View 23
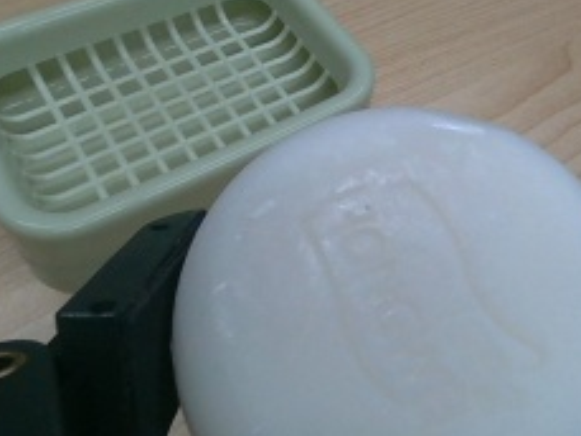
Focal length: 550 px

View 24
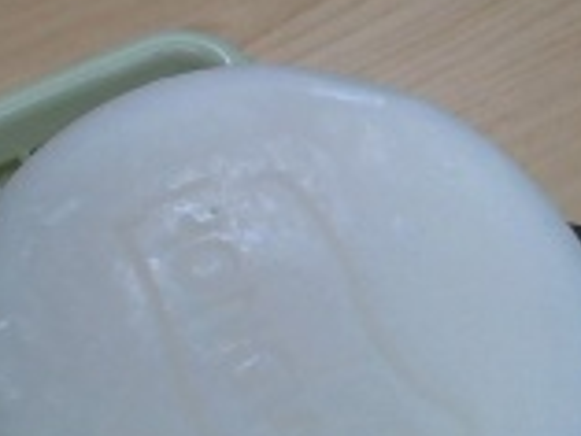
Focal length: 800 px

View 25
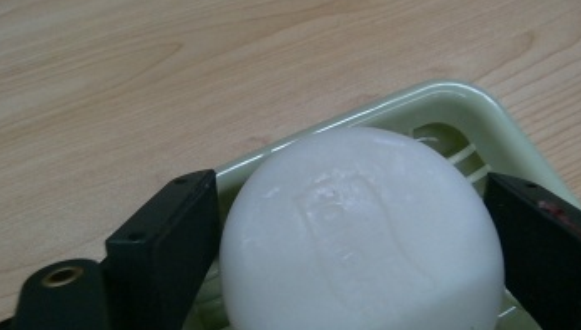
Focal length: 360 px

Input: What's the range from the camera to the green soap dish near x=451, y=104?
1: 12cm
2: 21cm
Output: 1: 12cm
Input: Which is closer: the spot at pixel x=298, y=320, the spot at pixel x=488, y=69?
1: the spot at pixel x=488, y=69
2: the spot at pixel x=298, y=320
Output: 2: the spot at pixel x=298, y=320
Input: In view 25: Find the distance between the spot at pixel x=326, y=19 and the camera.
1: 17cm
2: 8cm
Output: 1: 17cm
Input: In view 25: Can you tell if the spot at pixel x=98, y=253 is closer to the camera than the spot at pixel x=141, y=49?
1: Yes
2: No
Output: 1: Yes
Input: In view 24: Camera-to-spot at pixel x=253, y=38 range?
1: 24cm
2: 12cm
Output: 1: 24cm
